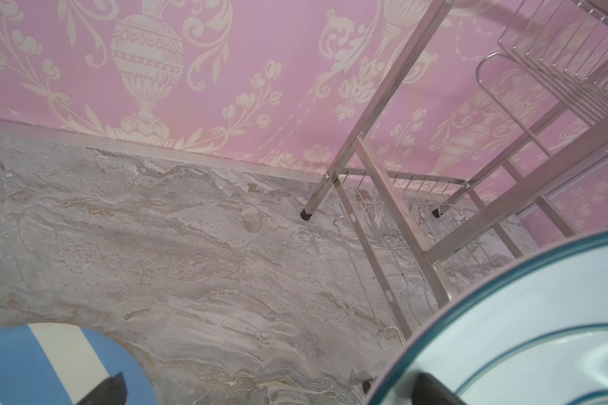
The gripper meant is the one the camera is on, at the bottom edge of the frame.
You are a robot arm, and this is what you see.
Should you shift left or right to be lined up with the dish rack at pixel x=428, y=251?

right

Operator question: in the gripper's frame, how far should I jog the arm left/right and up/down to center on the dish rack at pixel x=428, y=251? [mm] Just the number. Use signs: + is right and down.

(142, 50)

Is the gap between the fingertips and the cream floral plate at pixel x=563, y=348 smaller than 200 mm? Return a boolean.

True

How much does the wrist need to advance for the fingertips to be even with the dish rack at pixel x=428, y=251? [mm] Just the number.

157

